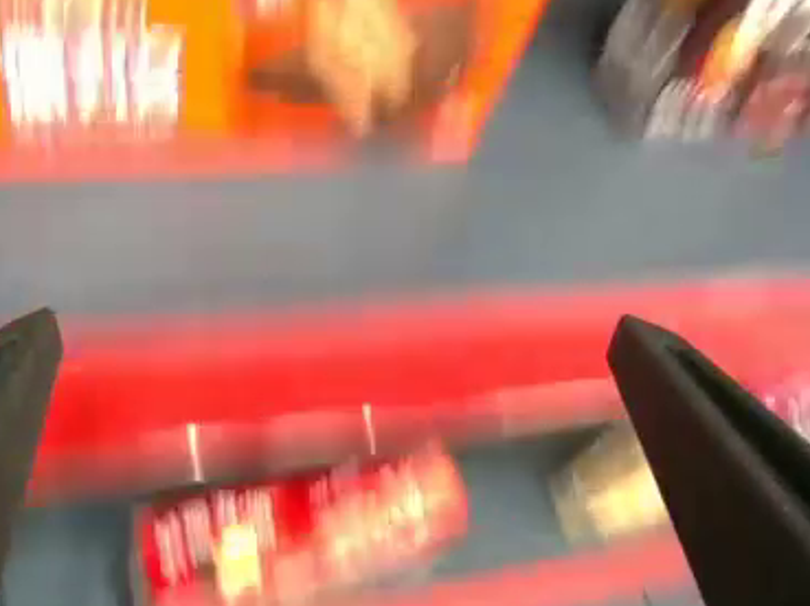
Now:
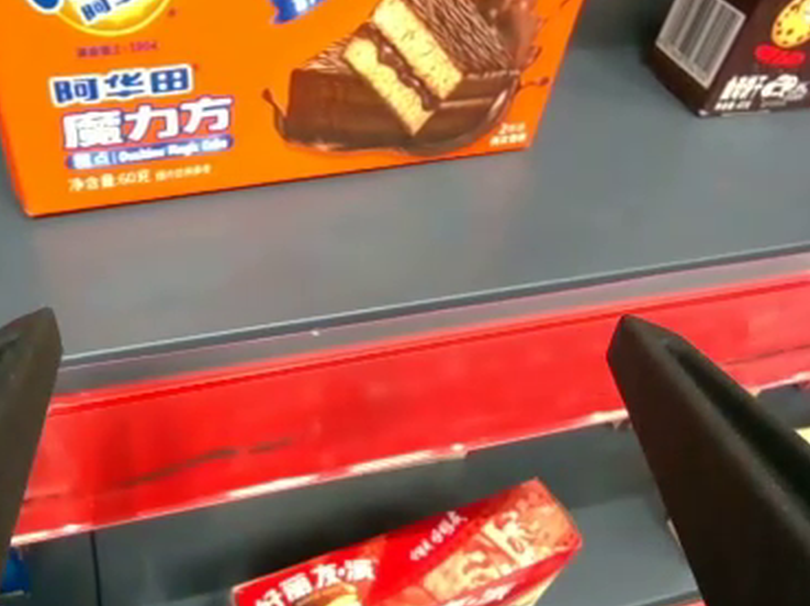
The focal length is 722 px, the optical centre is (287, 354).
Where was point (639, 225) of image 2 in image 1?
[560, 240]
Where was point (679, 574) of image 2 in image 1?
[553, 544]
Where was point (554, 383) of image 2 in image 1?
[464, 382]
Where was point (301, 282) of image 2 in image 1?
[236, 264]
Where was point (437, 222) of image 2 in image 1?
[374, 216]
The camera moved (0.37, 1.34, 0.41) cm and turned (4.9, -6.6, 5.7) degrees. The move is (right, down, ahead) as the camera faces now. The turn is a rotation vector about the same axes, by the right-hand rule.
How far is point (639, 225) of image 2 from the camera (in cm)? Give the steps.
Match in image 1: (560, 240)
Lens distortion: small
Without the rotation = (560, 240) rotated by (-4.9, 6.6, -5.7) degrees = (645, 267)
Parallax in y = 267 − 225 = 42 px
Pixels from centre = 267 − 354 = -87 px
Depth = (focal length × move down − pixels from centre × move ahead) ÷ parallax = (722 × 1.34 − (-87) × 0.41) ÷ 42 = (967.48 − (-35.67)) ÷ 42 = 1003.15 ÷ 42 = 23.9 cm
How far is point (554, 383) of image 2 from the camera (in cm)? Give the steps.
Match in image 1: (464, 382)
Lens distortion: small
Without the rotation = (464, 382) rotated by (-4.9, 6.6, -5.7) degrees = (562, 424)
Parallax in y = 424 − 383 = 41 px
Pixels from centre = 424 − 354 = 70 px
Depth = (focal length × move down − pixels from centre × move ahead) ÷ parallax = (722 × 1.34 − 70 × 0.41) ÷ 41 = (967.48 − 28.7) ÷ 41 = 938.78 ÷ 41 = 22.9 cm
